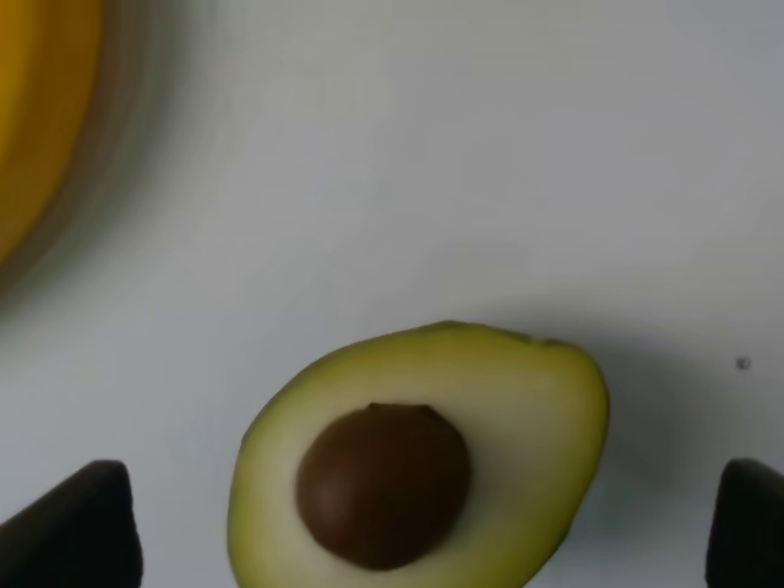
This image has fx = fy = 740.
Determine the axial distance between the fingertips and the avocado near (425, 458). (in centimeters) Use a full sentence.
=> In the gripper's forward direction, the gap from the tips to the avocado near (425, 458) measures 2 centimeters.
